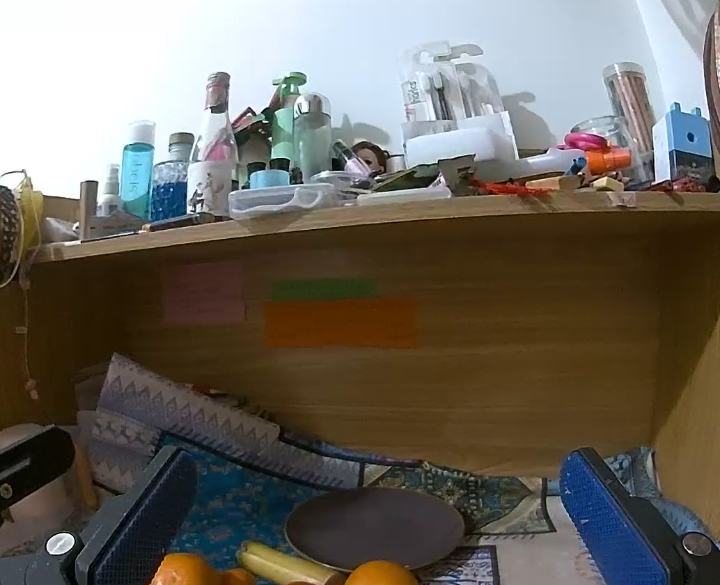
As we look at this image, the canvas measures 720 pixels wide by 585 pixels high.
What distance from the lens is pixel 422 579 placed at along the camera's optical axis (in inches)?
13.32

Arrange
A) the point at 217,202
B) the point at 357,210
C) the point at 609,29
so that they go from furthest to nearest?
the point at 609,29 > the point at 217,202 > the point at 357,210

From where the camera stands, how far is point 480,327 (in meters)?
0.51

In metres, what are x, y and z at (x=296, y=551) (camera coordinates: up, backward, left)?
(-0.249, -0.361, 0.064)

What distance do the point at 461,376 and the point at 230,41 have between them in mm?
616

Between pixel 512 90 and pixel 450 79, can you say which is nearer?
pixel 450 79

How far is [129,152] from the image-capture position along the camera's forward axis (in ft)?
1.61

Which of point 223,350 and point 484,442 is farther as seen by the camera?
point 223,350

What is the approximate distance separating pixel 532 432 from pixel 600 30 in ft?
1.85

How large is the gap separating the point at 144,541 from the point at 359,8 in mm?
668

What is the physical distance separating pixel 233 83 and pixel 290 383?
1.501 ft

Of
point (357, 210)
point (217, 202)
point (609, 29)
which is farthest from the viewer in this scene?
point (609, 29)

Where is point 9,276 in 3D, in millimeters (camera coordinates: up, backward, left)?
(31, -380, 409)

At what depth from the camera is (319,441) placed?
0.55 meters

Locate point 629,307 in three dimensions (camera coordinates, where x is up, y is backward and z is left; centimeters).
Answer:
(-1.2, -45.5, -32.8)

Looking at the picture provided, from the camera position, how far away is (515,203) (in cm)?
28.7

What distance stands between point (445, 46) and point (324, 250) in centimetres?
29.8

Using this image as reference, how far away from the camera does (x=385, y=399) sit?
1.764 feet

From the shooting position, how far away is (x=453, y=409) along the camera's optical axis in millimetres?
517

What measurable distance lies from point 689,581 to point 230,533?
1.559 feet

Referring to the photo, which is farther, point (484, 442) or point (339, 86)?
point (339, 86)

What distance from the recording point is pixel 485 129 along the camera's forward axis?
320 millimetres

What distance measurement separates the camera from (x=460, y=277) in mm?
509
